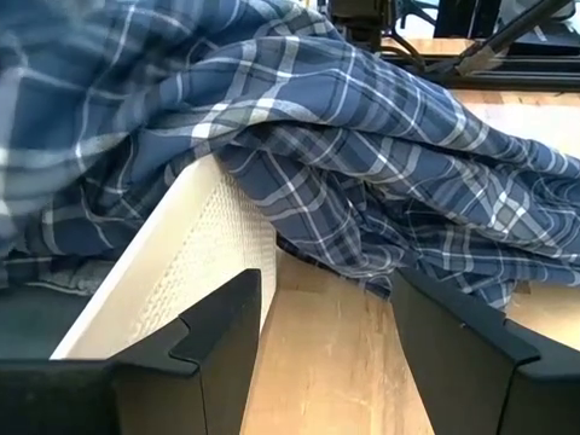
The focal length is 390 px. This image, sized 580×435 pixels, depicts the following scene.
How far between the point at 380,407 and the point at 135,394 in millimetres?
307

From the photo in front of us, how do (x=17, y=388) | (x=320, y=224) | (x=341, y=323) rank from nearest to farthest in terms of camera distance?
(x=17, y=388) → (x=320, y=224) → (x=341, y=323)

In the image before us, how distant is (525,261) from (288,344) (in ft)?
0.70

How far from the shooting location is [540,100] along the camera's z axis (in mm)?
596

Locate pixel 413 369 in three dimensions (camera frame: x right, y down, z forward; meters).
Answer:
(0.028, 0.034, 0.088)

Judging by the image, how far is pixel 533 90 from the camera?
0.62 m

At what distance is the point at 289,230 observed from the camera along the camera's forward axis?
0.25 meters

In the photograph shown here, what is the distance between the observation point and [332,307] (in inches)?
14.54

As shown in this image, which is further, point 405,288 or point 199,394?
point 405,288

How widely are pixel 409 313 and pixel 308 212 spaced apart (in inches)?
5.99

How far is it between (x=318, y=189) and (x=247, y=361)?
0.524 feet

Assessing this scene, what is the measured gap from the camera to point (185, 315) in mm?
74

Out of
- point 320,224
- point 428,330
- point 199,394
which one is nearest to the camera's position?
point 199,394

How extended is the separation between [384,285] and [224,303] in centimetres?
29.8

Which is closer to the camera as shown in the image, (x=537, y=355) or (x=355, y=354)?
(x=537, y=355)

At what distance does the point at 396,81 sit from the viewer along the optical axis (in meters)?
0.21

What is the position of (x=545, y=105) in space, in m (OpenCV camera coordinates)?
(0.381, -0.167, 0.586)

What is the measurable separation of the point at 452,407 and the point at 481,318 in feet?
0.06

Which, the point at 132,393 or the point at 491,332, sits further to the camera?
the point at 491,332

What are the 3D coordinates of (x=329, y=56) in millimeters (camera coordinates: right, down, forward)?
(20, -81, 197)

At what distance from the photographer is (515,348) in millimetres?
61

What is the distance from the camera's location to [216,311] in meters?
0.08

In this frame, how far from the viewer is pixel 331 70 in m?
0.19
